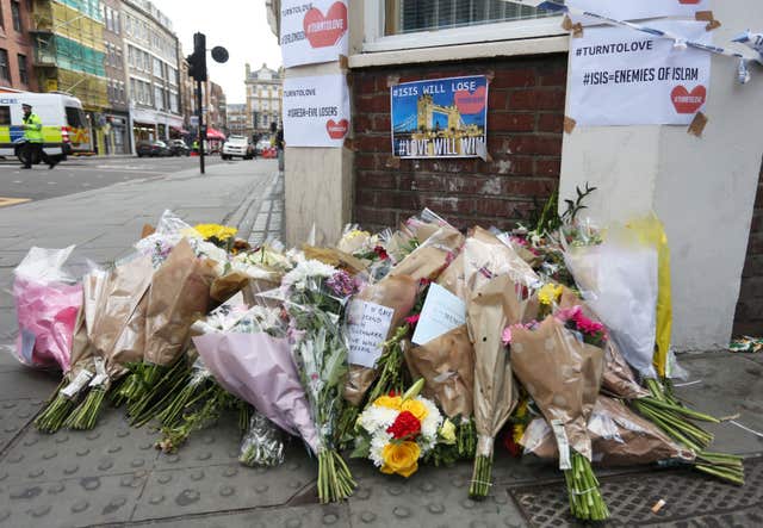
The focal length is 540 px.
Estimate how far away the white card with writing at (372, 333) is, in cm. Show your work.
Edges: (373, 302), (359, 366)
Real size ≈ 29.4 cm
Size in the image = sqrt((373 - 359)^2 + (366 - 302)^2) = 66 px
Distance from the camera = focal length * real size / size in the image = 540 * 29.4 / 66 = 240.5 cm
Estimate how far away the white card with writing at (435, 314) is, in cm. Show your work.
Edges: (441, 285), (420, 345)
Real size ≈ 27.7 cm
Size in the image = sqrt((441 - 420)^2 + (345 - 285)^2) = 64 px
Distance from the camera = focal length * real size / size in the image = 540 * 27.7 / 64 = 233.7 cm
